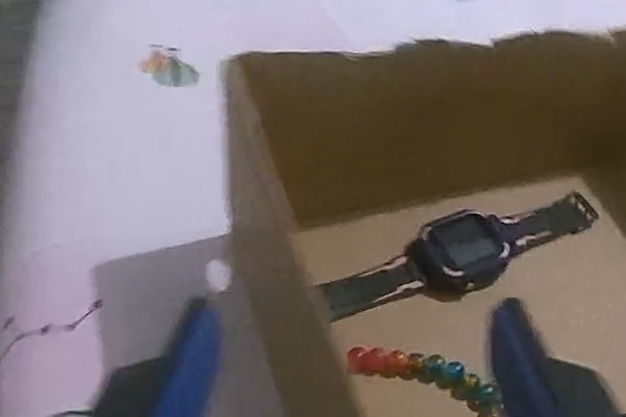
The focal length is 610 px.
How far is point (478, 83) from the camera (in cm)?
29.7
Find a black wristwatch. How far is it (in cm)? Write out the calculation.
Location: (458, 254)
Endpoints: (446, 216), (473, 290)
Size in the image = sqrt((473 - 446)**2 + (290 - 216)**2) = 79 px
Physical size ~ 4.1 cm
Distance = focal length * physical size / size in the image = 610 * 4.1 / 79 = 31.7 cm
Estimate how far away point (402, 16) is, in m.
0.501
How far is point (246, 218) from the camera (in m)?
0.245
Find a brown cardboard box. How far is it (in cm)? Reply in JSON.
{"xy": [348, 151], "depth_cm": 29.5}
